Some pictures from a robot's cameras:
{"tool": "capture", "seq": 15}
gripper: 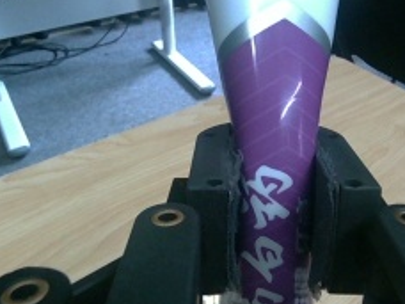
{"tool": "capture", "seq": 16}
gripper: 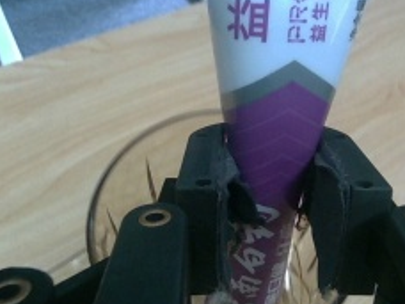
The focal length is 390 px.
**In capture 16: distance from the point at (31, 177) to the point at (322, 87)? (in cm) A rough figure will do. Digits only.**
21

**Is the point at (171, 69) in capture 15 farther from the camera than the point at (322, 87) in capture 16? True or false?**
true

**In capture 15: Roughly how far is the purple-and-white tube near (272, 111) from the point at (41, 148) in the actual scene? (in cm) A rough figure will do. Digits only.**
143

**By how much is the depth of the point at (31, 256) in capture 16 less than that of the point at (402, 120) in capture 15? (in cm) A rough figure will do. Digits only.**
25

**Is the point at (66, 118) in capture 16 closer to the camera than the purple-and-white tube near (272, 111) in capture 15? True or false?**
false

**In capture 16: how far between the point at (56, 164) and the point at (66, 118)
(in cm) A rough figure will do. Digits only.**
4

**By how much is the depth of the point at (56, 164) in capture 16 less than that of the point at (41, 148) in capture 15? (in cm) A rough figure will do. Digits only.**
114

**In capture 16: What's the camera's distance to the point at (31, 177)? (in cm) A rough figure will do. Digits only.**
24

